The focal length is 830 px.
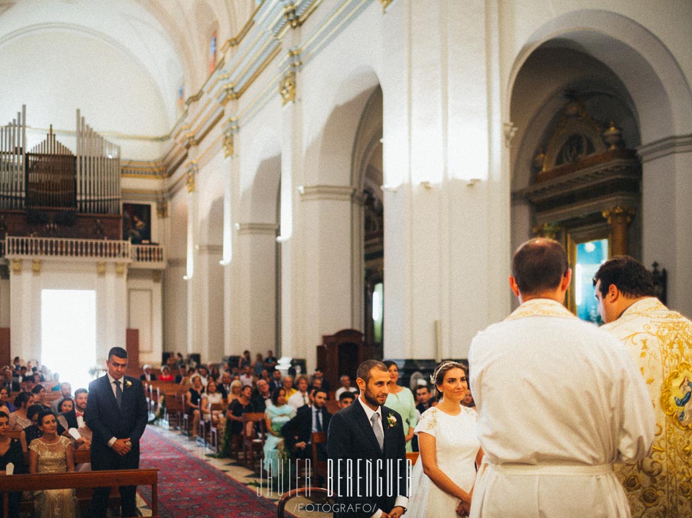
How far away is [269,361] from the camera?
18681mm

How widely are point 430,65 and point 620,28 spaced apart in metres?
2.83

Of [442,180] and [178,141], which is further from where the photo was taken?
[178,141]

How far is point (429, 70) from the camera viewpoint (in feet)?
38.0

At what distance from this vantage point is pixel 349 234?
16.1 m

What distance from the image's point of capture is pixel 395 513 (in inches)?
168

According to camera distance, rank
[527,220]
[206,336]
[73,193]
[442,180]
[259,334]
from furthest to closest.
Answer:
[73,193] > [206,336] > [259,334] > [527,220] > [442,180]

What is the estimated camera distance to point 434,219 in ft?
37.6

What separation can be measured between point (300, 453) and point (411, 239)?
12.2 feet

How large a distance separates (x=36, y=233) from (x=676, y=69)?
75.2ft

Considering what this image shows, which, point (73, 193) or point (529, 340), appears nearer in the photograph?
point (529, 340)

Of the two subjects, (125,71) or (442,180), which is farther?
(125,71)

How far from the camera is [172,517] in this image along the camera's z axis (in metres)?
7.97

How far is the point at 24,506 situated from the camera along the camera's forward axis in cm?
752

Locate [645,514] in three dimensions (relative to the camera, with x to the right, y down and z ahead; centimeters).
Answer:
(122, 104, 338)

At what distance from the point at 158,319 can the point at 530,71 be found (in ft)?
65.0

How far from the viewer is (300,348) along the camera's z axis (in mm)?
16052

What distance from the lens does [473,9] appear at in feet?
37.7

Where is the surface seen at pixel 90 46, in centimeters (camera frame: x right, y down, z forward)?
(-979, -815, 3165)

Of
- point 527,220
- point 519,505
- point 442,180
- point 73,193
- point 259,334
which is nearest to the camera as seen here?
point 519,505

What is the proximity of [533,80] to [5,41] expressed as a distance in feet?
73.8

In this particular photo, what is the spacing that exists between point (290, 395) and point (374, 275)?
12644 millimetres

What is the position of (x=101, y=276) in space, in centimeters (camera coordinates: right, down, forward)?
(-850, 61, 2876)
